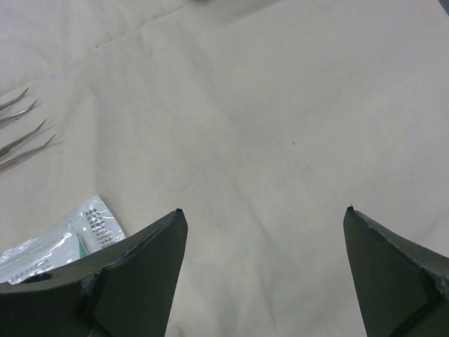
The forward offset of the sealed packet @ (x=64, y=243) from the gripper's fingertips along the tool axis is 1.3 inches.
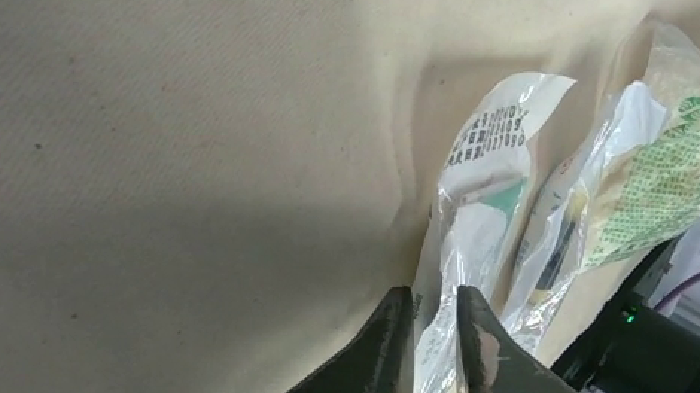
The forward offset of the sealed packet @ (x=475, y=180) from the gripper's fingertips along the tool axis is 0.7 inches.
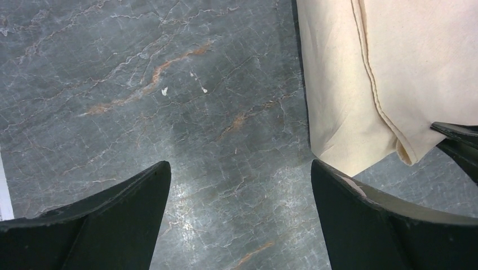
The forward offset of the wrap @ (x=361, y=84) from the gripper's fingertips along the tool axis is 4.9 inches.
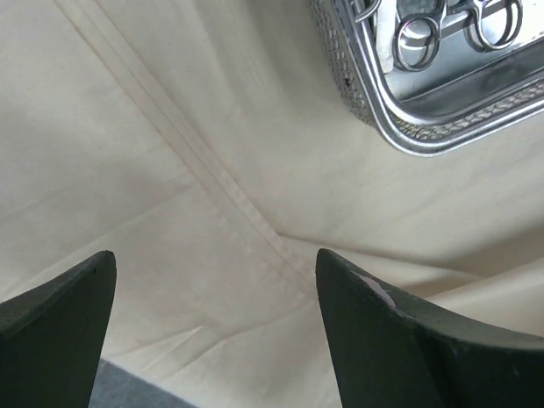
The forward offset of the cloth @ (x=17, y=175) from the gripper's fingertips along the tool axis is 3.6 inches.
